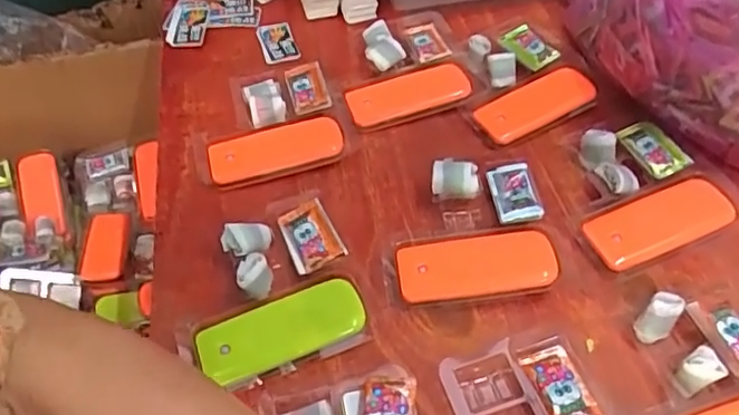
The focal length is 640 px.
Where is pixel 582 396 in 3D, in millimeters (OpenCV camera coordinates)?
(121, 108, 365)

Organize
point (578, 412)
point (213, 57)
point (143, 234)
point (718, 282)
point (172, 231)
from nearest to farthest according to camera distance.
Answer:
1. point (578, 412)
2. point (718, 282)
3. point (172, 231)
4. point (213, 57)
5. point (143, 234)

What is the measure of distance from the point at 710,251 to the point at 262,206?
1.037 feet

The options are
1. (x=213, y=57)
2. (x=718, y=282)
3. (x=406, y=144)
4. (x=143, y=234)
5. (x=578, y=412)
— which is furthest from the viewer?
(x=143, y=234)

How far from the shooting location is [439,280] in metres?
0.429

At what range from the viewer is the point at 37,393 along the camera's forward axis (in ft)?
0.863

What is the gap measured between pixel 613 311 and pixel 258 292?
0.233 metres

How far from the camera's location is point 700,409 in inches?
14.30

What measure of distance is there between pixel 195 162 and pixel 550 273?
11.28 inches

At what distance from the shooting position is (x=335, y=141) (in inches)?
19.61

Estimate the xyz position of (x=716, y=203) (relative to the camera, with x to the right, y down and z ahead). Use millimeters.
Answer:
(246, -3, 455)

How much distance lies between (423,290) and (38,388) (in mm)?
238

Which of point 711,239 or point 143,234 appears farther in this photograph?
point 143,234

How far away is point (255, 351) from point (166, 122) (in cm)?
25.0

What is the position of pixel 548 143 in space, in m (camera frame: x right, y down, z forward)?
(0.145, -0.052, 0.521)

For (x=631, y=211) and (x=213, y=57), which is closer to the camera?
(x=631, y=211)

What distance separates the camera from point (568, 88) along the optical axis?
53.8 cm

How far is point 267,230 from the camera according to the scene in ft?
1.476

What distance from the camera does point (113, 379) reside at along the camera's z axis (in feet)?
0.873

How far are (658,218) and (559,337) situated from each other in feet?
0.415

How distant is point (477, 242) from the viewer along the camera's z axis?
0.440 m

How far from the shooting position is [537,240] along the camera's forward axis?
0.436m

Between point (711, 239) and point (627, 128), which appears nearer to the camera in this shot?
point (711, 239)
